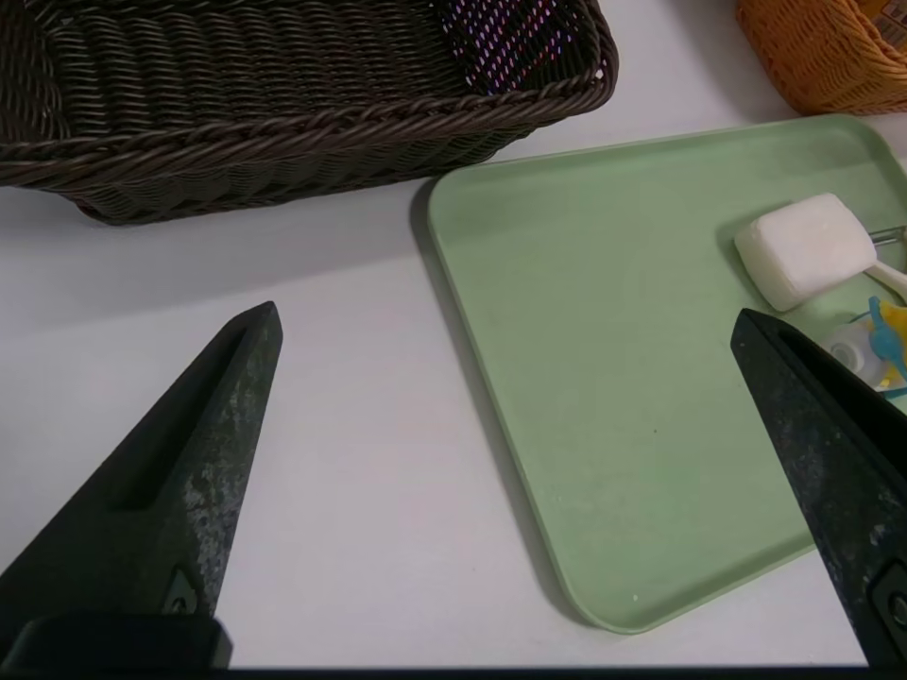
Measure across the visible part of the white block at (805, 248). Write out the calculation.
True size ≈ 5.9 cm
Edge pixels: (785, 207), (826, 290)
Size in the image = √((826 − 785)² + (290 − 207)²) = 93 px
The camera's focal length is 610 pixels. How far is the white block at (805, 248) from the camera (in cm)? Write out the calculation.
Distance from the camera = focal length × true size ÷ size in the image = 610 × 5.9 ÷ 93 = 38.7 cm
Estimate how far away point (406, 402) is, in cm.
31.5
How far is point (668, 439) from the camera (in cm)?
34.0
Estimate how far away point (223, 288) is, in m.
0.314
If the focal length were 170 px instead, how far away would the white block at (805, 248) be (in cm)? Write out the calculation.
Distance from the camera = focal length × true size ÷ size in the image = 170 × 5.9 ÷ 93 = 10.8 cm
